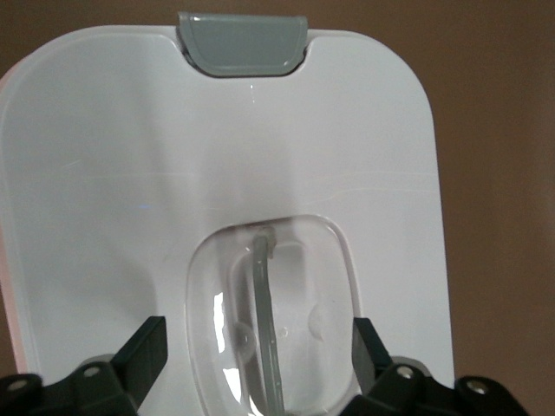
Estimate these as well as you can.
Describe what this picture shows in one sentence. A robot's black gripper fingers reach over a white plastic lid with a grey clip at its far edge and a clear oval section containing a grey bar, all against a brown surface.
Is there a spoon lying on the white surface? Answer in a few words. No, there isn't one.
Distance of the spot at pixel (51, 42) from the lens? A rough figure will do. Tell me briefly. Around 146 mm.
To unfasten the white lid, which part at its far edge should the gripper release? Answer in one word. Clip
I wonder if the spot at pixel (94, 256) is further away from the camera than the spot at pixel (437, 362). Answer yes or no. no
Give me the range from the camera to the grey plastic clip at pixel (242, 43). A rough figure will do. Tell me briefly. Its depth is about 162 mm.
